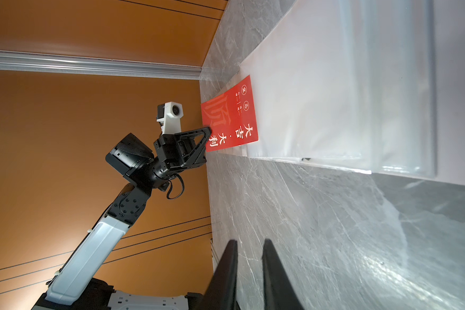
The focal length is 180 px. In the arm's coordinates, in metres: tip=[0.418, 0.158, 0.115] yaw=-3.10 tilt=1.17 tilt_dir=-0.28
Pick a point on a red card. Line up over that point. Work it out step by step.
Red card: pixel (228, 115)
Where the gripper would land: (374, 209)
Gap right in the image ≈ -0.227 m
Gap up in the image ≈ 0.066 m
Image right, in the arm's axes = (cos(yaw), sin(yaw)) = (cos(-3.10), sin(-3.10)) = (-0.999, -0.042)
Image up, in the arm's axes = (-sin(yaw), cos(yaw)) = (0.042, -0.999)
Move = gap right * image right + gap up * image up = -0.227 * (-0.999, -0.042) + 0.066 * (0.042, -0.999) = (0.230, -0.056) m
Goal = tip + move = (0.418, 0.158) + (0.230, -0.056) = (0.648, 0.102) m
Length of the move = sqrt(0.230^2 + (-0.056)^2) = 0.237 m
Lined up before moving (within 0.02 m)? 0.237 >= 0.02, so no
